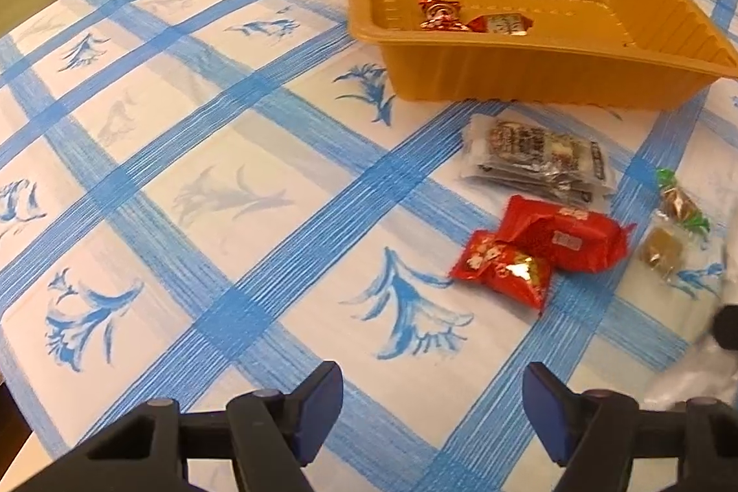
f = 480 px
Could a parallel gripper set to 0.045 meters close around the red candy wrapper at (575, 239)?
Yes
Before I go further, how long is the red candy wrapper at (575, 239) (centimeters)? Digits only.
6.2
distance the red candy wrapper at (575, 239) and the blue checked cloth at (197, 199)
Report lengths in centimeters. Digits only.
19.4
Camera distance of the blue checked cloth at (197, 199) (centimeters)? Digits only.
23.6
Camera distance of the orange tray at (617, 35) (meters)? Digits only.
0.380
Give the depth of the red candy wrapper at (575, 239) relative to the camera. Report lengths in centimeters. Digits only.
21.4
